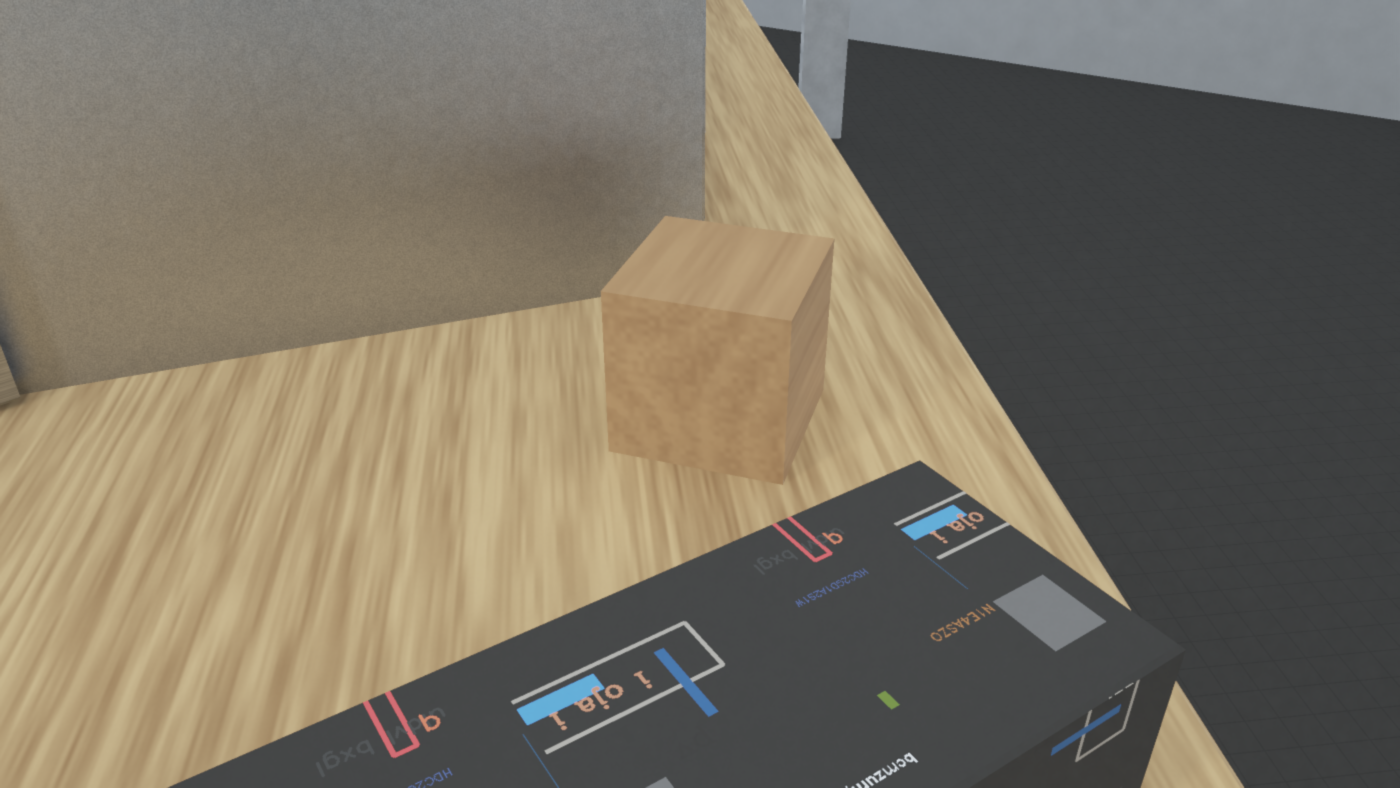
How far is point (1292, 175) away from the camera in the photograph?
8.480 ft

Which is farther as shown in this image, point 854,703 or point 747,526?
point 747,526

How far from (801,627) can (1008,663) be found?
0.027 meters

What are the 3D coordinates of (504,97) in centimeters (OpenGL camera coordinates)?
(-4.9, 7.4, -27.9)

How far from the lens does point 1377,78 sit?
2889mm

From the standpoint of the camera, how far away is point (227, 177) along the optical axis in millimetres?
265

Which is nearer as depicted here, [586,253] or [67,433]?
[67,433]

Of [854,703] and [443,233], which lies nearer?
[854,703]

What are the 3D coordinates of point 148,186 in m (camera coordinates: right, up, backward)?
(-0.128, 0.048, -0.260)

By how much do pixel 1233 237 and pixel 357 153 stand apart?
2355 millimetres

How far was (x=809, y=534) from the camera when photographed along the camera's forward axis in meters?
0.169

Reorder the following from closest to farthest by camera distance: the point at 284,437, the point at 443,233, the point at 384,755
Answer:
the point at 384,755 → the point at 284,437 → the point at 443,233

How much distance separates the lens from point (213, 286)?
277mm

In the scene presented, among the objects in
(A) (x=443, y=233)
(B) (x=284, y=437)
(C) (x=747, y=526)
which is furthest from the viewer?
(A) (x=443, y=233)

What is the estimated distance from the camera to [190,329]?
0.921 ft

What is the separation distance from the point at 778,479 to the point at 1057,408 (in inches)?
63.30

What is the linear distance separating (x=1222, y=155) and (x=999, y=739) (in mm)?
2896

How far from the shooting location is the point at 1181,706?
19.2 centimetres

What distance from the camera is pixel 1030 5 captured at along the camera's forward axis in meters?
3.228

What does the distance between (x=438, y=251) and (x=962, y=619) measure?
0.187 metres

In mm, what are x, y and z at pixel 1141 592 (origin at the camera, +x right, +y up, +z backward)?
(552, -248, -1404)

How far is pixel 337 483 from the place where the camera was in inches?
9.62
